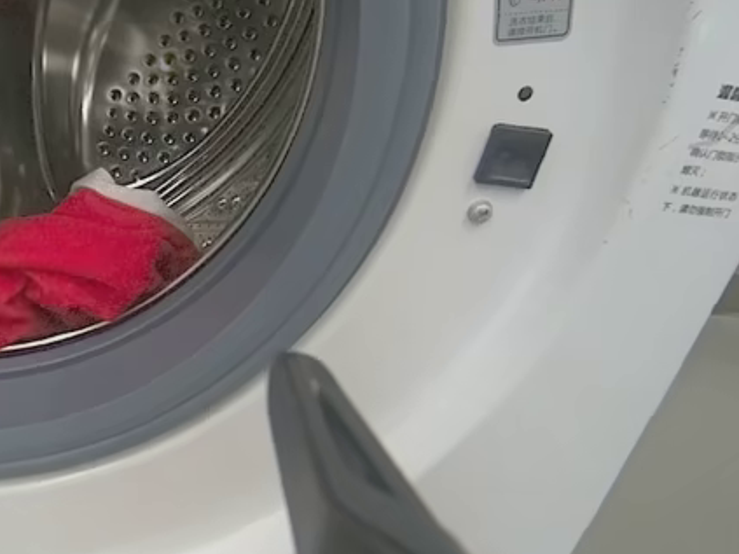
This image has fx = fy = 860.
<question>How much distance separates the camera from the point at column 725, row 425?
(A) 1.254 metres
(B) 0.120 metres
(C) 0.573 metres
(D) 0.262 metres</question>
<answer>A</answer>
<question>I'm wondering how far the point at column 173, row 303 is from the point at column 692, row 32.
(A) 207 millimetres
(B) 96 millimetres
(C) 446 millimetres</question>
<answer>A</answer>
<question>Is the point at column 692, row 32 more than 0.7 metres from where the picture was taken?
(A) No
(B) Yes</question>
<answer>A</answer>
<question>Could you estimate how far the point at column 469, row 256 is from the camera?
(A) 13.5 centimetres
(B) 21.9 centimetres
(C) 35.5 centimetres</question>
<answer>C</answer>
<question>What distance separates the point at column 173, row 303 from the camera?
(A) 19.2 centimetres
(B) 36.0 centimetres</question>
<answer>B</answer>
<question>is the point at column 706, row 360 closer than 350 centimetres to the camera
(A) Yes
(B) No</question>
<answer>A</answer>
